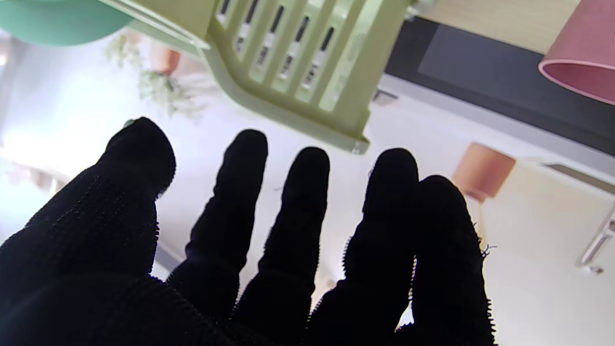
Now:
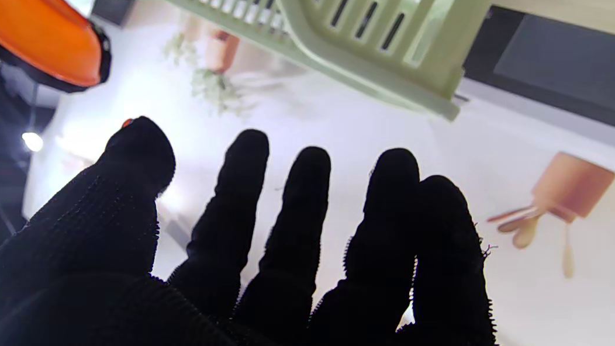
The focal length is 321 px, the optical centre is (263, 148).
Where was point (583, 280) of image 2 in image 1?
[493, 250]
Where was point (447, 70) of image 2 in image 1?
[358, 111]
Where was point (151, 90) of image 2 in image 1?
[95, 94]
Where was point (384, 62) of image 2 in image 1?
[302, 109]
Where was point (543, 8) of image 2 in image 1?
[453, 21]
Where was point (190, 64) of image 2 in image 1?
[135, 66]
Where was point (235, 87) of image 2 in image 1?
[184, 89]
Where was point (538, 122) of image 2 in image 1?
[456, 116]
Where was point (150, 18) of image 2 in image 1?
hidden
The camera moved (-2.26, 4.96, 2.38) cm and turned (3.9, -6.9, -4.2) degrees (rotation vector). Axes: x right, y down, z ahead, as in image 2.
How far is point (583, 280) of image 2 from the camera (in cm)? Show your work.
In image 1: (493, 250)
Lens distortion: too large to triangulate
Estimated depth ≈ 44.7 cm
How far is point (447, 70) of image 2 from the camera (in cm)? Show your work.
In image 1: (358, 111)
Lens distortion: small
Without the rotation = (358, 111) rotated by (-3.9, 6.9, 4.2) degrees = (403, 141)
Disparity in y = 141 - 70 = 71 px
Pixels from centre = 141 - 148 = -7 px
Depth = (focal length · move down - pixels from centre · move ahead) / disparity = (321 · 4.96 - (-7) · 2.38) / 71 = (1592.16 - (-16.66)) / 71 = 1608.82 / 71 = 22.7 cm
